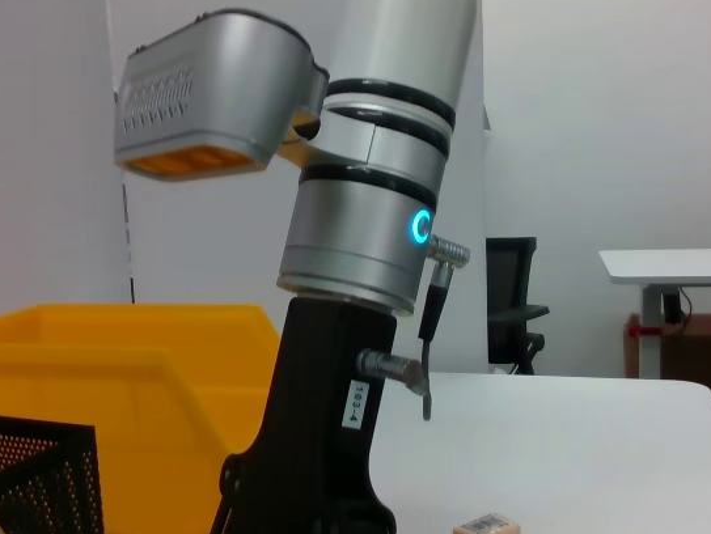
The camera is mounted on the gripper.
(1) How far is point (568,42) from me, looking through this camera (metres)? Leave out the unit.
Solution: 2.678
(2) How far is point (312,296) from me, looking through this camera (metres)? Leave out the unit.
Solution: 0.303
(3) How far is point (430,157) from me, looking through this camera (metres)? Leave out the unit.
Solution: 0.310
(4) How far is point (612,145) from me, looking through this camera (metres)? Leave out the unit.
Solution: 2.693
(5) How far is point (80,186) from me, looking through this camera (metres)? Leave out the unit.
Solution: 0.819
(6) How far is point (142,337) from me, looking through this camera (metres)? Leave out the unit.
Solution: 0.576
